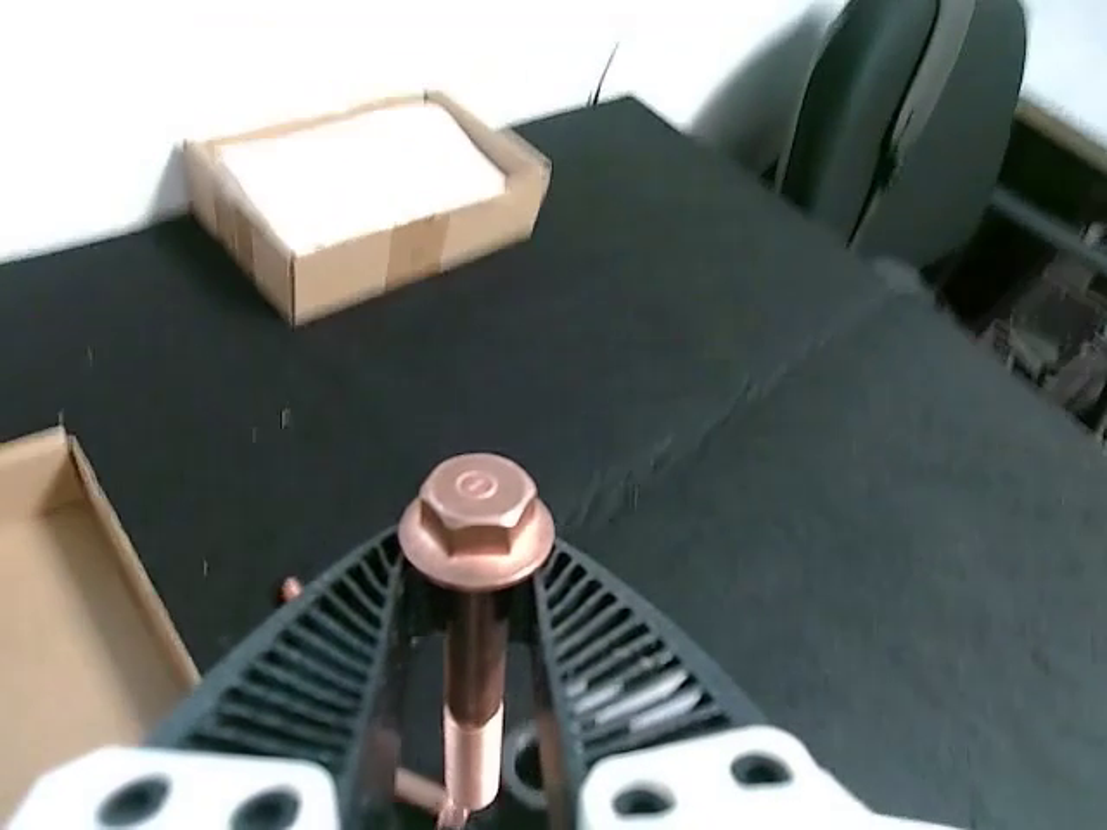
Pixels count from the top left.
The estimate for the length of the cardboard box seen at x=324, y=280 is 22 cm.
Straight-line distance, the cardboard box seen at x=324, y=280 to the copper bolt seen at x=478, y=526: 37 cm.
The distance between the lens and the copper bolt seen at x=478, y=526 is 11 cm.
